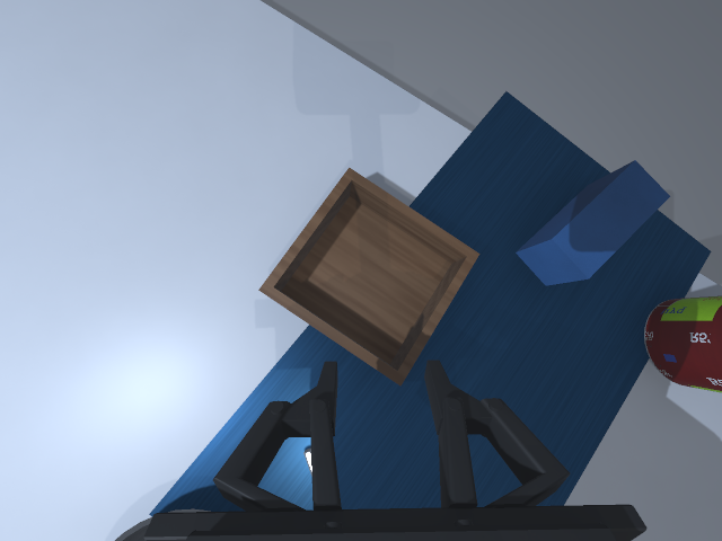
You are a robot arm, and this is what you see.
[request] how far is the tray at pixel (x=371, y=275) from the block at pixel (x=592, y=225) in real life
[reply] Roughly 15.2 centimetres.
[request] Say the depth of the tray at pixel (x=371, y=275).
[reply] Roughly 22.5 centimetres.
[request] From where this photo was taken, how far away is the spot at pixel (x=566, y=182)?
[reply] Roughly 25.5 centimetres.
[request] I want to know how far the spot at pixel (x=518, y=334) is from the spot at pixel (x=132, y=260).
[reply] Roughly 28.5 centimetres.
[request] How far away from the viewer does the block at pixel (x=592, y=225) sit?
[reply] Roughly 20.5 centimetres.
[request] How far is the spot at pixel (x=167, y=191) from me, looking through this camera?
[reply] Roughly 22.6 centimetres.
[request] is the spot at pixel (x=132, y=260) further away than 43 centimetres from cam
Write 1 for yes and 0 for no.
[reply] 0
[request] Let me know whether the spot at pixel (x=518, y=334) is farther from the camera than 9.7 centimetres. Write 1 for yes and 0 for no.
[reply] 1
